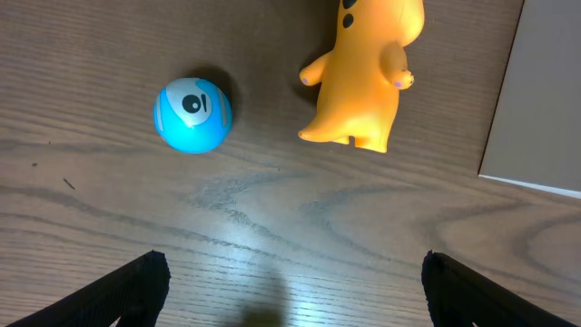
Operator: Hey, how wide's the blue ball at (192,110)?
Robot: about 56 mm
